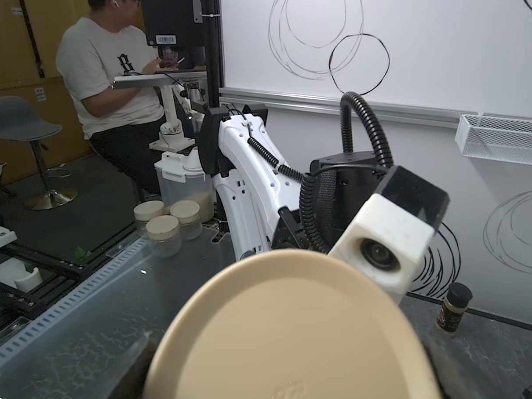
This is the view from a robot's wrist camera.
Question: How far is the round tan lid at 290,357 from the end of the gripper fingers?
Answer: about 2.0 centimeters

